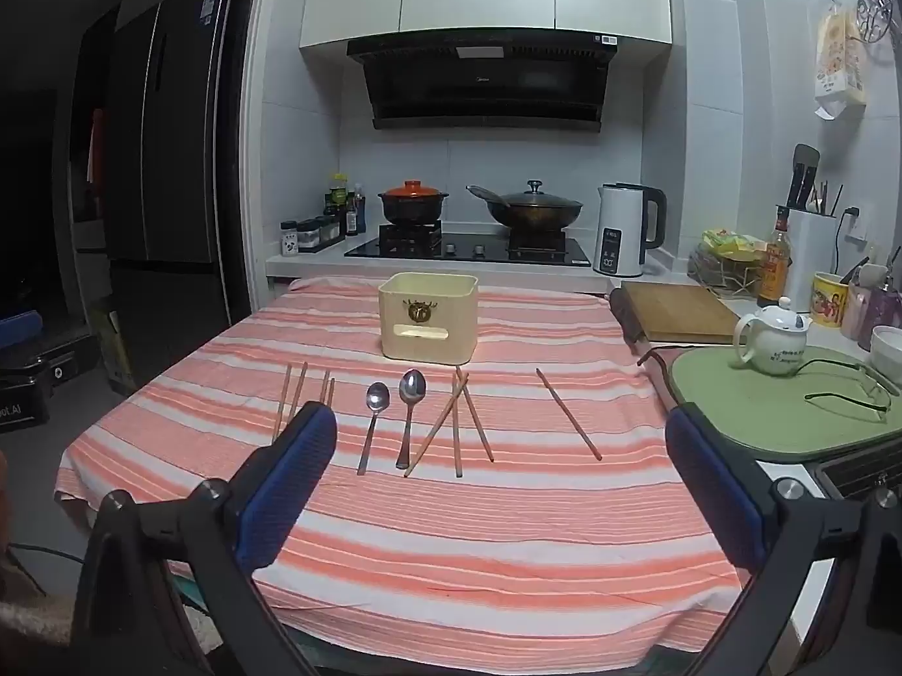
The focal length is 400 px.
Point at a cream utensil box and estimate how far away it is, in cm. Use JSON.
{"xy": [428, 312], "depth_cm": 65.7}
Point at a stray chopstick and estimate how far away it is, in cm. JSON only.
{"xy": [598, 455], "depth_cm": 45.4}
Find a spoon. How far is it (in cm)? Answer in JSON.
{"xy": [414, 385], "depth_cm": 57.8}
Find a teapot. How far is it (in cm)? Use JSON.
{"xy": [774, 347], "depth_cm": 46.5}
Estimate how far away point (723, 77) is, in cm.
93.9
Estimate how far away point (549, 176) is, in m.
1.559
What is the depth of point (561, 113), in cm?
138.8
